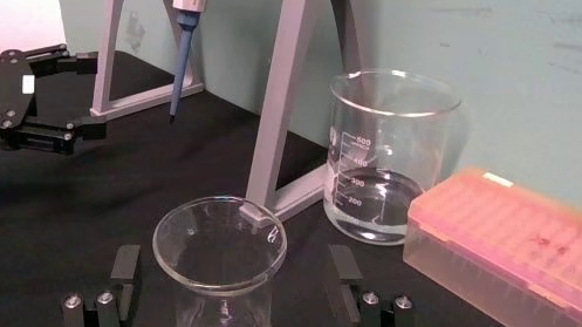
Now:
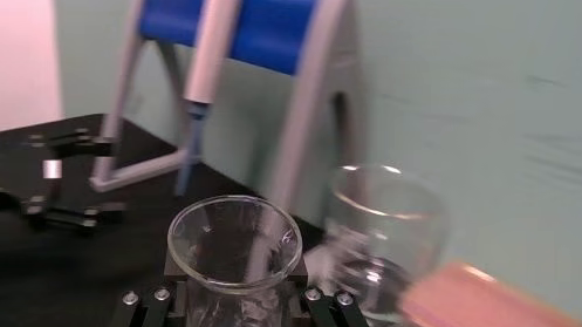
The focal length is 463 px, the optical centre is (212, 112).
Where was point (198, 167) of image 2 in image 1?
[200, 94]
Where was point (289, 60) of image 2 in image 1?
out of view
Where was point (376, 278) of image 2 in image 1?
[383, 192]
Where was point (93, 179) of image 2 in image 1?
[92, 110]
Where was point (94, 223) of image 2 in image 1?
[73, 136]
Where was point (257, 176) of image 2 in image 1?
[260, 100]
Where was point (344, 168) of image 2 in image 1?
[349, 75]
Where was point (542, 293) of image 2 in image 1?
[568, 197]
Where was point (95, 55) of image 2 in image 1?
out of view
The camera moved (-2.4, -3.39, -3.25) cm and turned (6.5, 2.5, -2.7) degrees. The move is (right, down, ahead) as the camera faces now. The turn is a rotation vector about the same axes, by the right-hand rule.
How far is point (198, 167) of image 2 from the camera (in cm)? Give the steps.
Same point in image 1: (200, 94)
Lens distortion: small
Corrected for the turn = (200, 94) rotated by (-6.5, -2.5, 2.7) degrees = (179, 146)
Shift in y = 146 − 167 = -21 px
Pixels from centre = 146 − 112 = 34 px
Depth = (focal length × move down − pixels from centre × move ahead) / shift = (463 × (-3.39) − 34 × (-3.25)) / (-21) = (-1569.57 − (-110.5)) / (-21) = -1459.07 / (-21) = 69.5 cm
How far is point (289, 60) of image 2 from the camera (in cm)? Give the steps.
Same point in image 1: out of view, so can't triangulate
Estimated depth ≈ 39.2 cm
